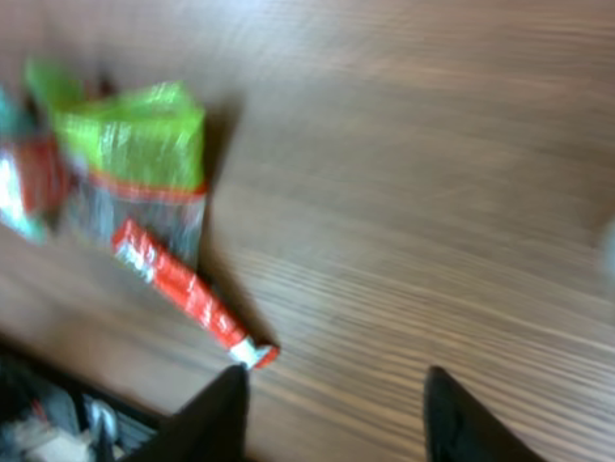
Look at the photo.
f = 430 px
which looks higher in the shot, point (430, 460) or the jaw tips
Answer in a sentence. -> The jaw tips are higher in the shot.
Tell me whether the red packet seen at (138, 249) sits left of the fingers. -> Yes.
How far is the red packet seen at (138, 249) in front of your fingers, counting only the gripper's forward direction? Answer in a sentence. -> Along the tool axis, the red packet seen at (138, 249) sits beyond the tool tip by 200 millimeters.
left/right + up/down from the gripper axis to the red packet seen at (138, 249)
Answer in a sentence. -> The alignment correction needed for the red packet seen at (138, 249) in the gripper's frame is 145 millimeters to the left and 68 millimeters down.
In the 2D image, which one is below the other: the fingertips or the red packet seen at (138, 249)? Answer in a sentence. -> In the 2D image, the fingertips are below the red packet seen at (138, 249).
